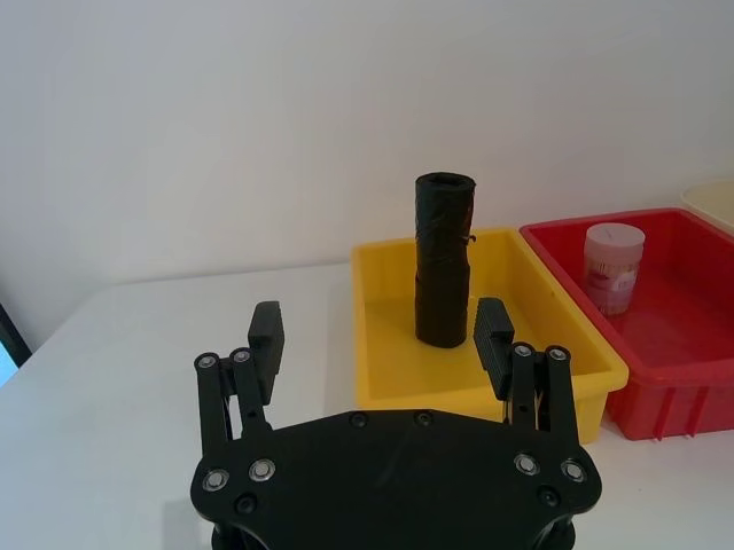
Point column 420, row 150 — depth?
The camera is 0.514 m from point column 420, row 150.

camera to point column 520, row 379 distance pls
Around 0.139 m.

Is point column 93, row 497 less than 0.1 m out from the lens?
Nope.

